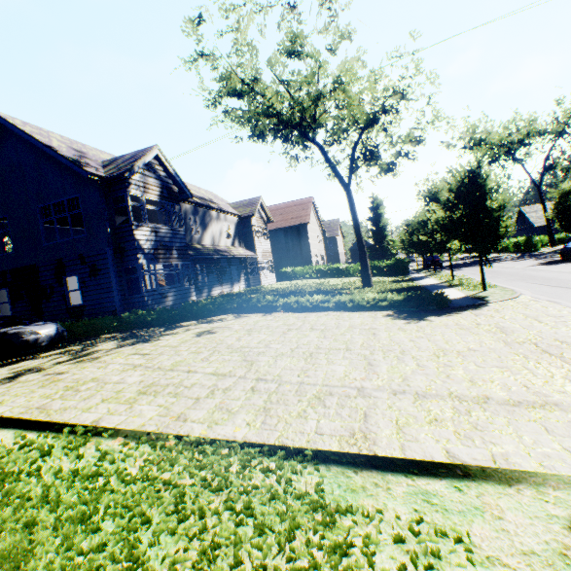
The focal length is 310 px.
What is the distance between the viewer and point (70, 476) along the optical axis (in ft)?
12.7

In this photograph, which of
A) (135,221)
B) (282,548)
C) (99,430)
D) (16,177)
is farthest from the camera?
(135,221)

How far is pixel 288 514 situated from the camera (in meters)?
3.05

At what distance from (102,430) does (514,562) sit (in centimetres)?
527

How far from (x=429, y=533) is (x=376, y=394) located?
2.49m

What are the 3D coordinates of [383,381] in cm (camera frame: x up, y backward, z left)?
(-176, -572, -181)

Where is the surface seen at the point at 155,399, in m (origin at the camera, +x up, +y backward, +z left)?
(-2.03, -5.72, 2.32)

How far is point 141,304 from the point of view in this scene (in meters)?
15.5

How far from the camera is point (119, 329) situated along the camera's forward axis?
1499 cm

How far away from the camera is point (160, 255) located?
16.8m

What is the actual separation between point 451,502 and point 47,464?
4.90 metres

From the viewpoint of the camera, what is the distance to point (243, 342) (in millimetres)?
9289

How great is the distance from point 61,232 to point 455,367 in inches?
1068

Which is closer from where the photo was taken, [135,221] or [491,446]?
[491,446]

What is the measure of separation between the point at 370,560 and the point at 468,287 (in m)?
17.2

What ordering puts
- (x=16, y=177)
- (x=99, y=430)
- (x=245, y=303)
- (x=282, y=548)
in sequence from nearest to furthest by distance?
(x=282, y=548) → (x=99, y=430) → (x=245, y=303) → (x=16, y=177)

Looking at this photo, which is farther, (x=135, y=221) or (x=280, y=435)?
(x=135, y=221)

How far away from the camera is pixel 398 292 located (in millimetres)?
18106

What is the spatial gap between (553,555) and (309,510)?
1.98 m

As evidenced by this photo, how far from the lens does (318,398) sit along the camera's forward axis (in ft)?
17.2

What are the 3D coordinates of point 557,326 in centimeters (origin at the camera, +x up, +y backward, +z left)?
(-104, -778, -698)

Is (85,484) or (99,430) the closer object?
(85,484)

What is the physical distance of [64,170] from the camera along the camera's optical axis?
610 inches
